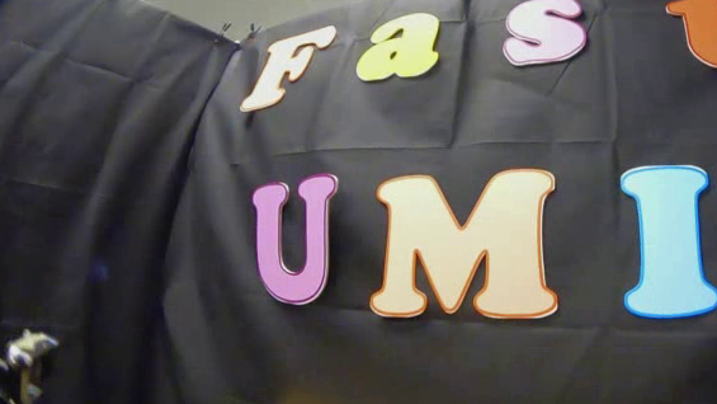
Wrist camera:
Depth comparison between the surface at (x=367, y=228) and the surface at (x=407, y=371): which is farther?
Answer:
surface at (x=367, y=228)
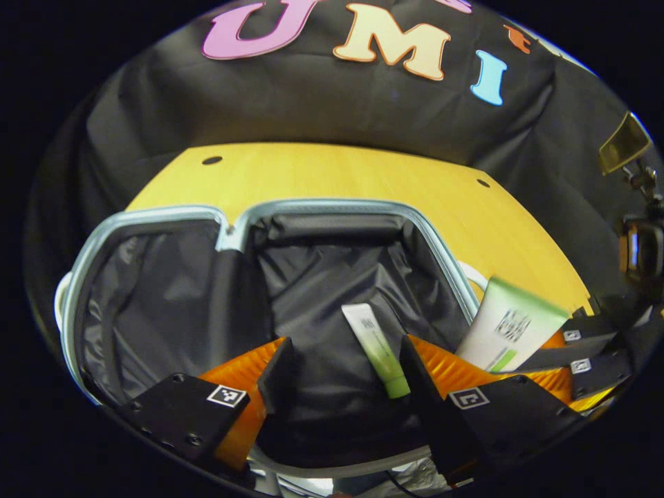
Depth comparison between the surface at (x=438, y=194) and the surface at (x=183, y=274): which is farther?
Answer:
surface at (x=438, y=194)
